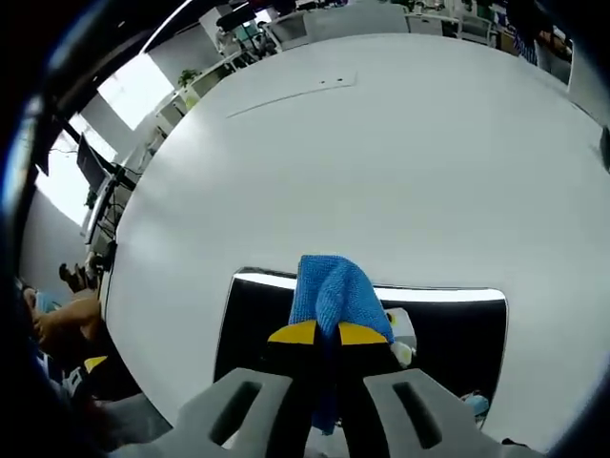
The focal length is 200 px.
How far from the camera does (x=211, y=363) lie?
143 millimetres

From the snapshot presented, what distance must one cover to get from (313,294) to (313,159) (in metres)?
0.149

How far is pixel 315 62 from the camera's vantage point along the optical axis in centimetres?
37.5

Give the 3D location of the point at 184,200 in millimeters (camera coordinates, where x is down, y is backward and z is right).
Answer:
(-49, -262, -203)

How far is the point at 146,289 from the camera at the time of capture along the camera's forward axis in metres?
0.216

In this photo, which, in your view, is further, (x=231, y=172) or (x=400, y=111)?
(x=231, y=172)

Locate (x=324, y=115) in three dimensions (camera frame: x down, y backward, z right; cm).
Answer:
(-15.9, -24.1, 1.3)

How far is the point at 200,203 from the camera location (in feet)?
0.791

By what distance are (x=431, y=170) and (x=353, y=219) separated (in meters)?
0.091

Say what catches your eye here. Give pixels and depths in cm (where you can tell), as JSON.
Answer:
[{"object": "dark rectangular mirror", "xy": [448, 324]}, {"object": "white round table", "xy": [381, 153], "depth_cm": 18.4}, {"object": "blue cleaning cloth", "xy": [329, 291], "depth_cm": 10.6}]

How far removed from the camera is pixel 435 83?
218 millimetres

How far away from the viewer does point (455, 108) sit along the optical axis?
18.5cm

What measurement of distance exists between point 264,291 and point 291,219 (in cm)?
6.8

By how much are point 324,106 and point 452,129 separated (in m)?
0.180

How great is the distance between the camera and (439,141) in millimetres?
169

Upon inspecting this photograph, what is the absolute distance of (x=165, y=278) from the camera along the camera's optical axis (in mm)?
208

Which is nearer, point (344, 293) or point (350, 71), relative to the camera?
point (344, 293)

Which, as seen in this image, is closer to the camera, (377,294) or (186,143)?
(377,294)
